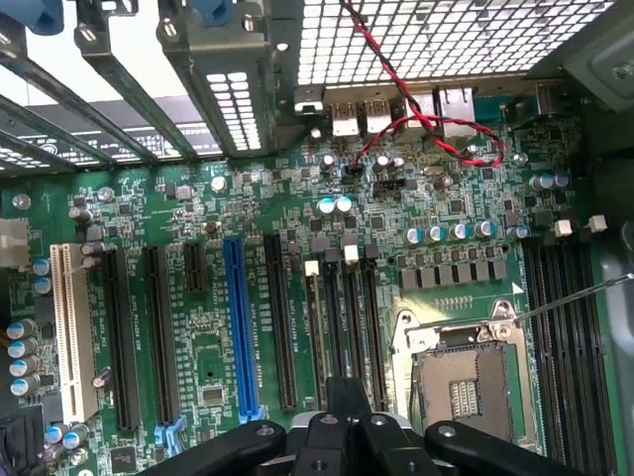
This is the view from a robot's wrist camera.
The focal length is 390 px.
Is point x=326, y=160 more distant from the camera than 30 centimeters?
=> No
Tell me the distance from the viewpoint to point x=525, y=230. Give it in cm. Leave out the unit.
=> 21.3
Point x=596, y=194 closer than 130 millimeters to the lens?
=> No
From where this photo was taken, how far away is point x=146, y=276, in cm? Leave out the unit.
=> 19.6
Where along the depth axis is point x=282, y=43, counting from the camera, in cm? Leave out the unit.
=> 14.0
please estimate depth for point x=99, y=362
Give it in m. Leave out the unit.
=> 0.200
